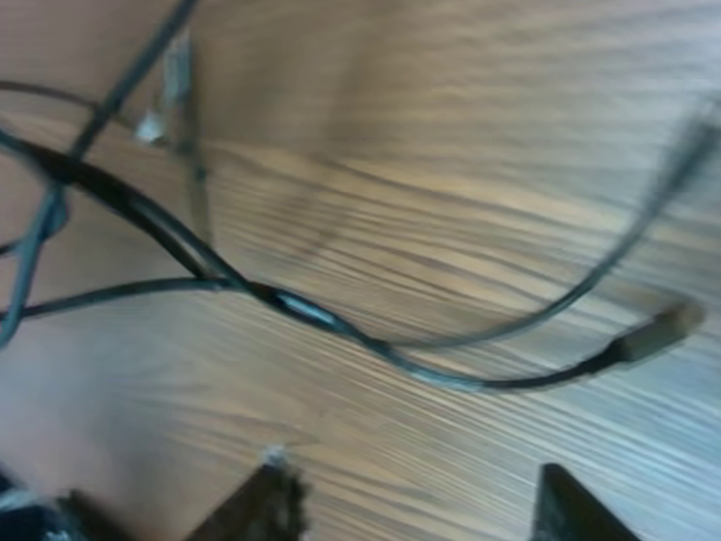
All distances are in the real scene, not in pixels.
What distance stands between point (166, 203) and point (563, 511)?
337 millimetres

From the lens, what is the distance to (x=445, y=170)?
0.24 metres

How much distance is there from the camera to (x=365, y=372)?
0.29 metres

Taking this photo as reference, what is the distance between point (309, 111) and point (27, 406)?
519 mm

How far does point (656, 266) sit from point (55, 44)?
1.313ft

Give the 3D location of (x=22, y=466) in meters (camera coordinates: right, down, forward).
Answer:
(-0.380, 0.222, 0.689)

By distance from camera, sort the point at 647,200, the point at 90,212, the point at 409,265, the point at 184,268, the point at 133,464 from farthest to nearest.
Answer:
the point at 133,464 → the point at 90,212 → the point at 184,268 → the point at 409,265 → the point at 647,200

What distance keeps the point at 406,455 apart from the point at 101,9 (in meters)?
0.31

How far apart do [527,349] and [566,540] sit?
0.16 m

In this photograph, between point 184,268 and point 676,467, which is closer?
point 676,467

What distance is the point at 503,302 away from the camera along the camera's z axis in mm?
233

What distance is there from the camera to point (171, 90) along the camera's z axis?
13.30 inches

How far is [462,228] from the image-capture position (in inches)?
9.33

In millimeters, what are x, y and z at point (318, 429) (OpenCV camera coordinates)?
(-23, 91, 332)

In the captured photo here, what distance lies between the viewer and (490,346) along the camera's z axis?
0.794 feet

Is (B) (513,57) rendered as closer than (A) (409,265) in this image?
Yes

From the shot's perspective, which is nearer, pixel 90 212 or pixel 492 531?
pixel 492 531

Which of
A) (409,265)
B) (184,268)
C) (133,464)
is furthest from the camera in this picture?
(133,464)

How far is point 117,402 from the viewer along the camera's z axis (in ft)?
1.60

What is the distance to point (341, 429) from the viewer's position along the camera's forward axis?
0.32m

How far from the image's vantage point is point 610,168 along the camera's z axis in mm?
192

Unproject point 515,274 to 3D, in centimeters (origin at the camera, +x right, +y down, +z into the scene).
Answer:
(6.3, 0.1, 22.6)

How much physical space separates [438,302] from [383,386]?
0.202 ft
